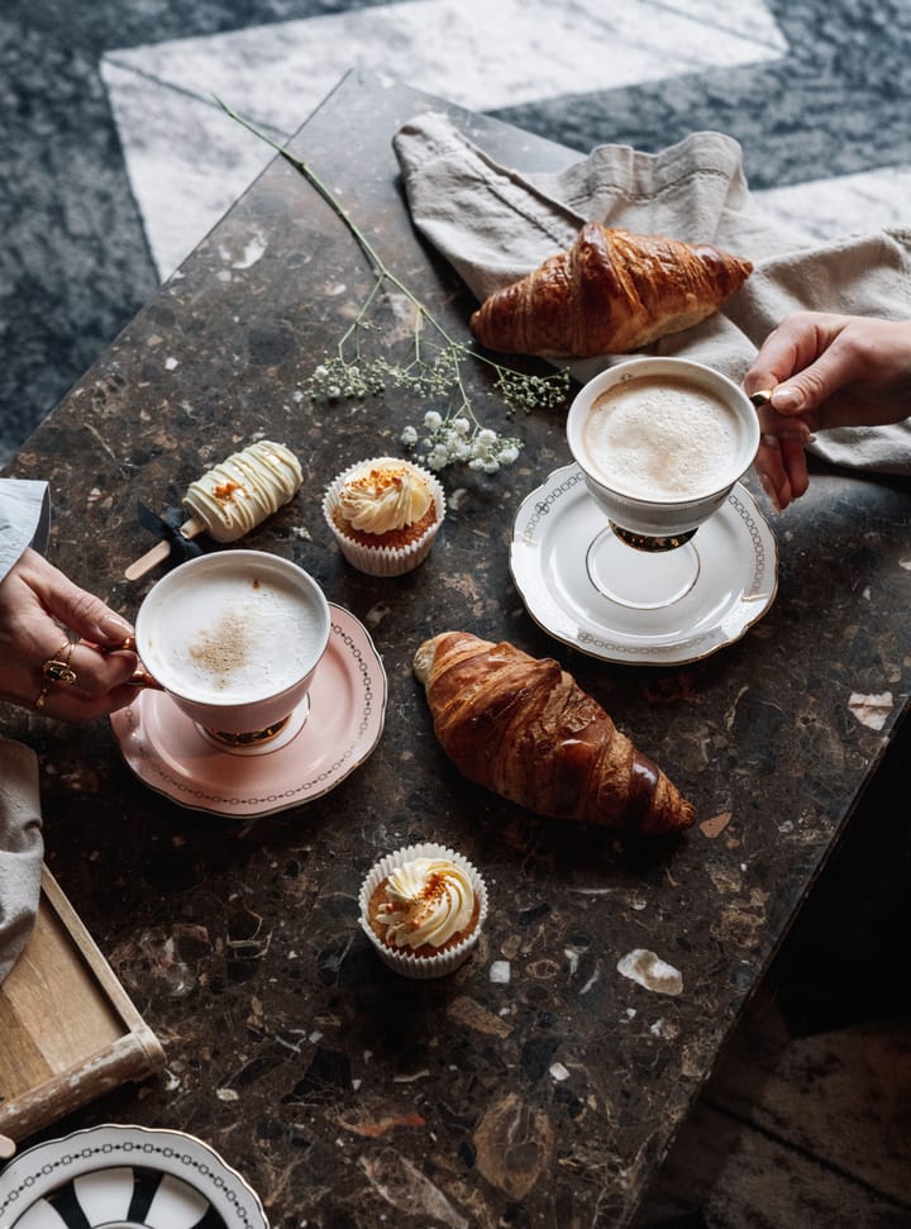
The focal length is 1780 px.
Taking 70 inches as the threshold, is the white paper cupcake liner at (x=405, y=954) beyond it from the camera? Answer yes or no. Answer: No
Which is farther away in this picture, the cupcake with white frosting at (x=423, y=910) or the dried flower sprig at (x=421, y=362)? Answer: The dried flower sprig, it's more distant.
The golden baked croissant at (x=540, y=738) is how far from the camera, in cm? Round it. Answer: It's 86 centimetres away.
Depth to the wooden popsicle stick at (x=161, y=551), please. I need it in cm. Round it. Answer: Its depth is about 94 centimetres.
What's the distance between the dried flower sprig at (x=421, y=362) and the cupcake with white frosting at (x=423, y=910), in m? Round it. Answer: roughly 0.37 metres
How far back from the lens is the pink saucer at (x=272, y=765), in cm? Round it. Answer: I'd estimate 88 centimetres.
